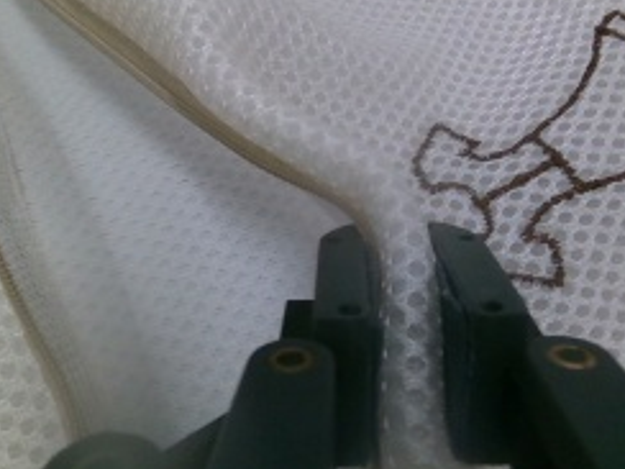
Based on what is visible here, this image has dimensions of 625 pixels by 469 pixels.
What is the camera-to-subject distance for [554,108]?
127mm

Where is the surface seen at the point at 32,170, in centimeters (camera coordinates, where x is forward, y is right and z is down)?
(11.3, -5.5, -1.3)

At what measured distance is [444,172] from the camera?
0.120m

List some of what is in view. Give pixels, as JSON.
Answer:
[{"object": "cream mesh bag", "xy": [193, 98]}]

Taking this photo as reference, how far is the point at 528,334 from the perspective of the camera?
68 millimetres

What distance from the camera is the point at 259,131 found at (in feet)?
0.316

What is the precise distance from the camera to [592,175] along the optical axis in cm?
11.7

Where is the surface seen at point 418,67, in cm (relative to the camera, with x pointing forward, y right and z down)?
(13.6, 2.6, -4.1)

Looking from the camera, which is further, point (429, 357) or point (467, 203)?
point (467, 203)

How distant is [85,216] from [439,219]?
0.225ft

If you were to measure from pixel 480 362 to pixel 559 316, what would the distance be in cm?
4.0

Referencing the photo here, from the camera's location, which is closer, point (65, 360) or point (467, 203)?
point (65, 360)

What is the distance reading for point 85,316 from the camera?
96mm

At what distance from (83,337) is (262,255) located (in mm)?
32

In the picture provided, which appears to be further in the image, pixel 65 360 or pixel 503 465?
pixel 65 360

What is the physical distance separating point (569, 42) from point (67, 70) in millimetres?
120

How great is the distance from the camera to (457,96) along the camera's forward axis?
0.428 ft

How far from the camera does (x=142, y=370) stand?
91mm
